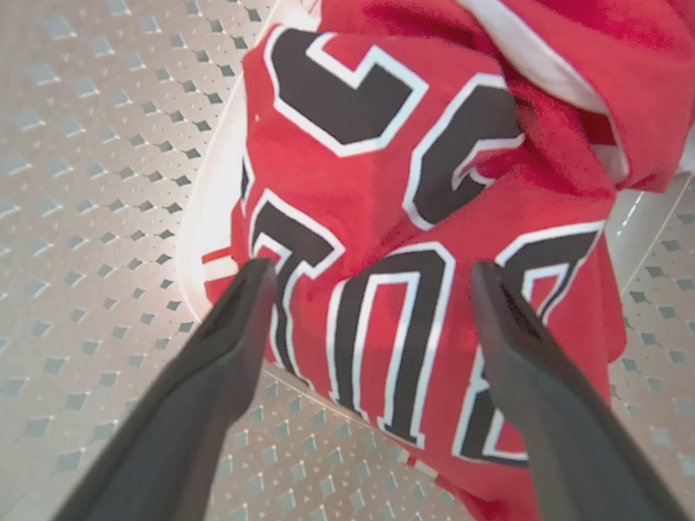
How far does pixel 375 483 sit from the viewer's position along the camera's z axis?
0.20 meters

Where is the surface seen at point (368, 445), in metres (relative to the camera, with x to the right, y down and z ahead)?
(0.010, 0.083, 0.221)

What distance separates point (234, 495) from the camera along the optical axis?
0.17 metres

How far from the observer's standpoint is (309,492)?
0.18 meters

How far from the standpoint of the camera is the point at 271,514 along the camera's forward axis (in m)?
0.17

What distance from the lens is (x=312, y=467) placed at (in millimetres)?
195

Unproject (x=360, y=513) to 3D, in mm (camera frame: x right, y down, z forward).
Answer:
(6, 95, 185)

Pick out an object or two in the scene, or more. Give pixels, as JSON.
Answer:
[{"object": "jersey", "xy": [400, 234]}]

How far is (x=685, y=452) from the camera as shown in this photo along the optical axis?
16.6 cm

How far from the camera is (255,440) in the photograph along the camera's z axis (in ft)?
0.63

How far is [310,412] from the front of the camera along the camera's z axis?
223 mm
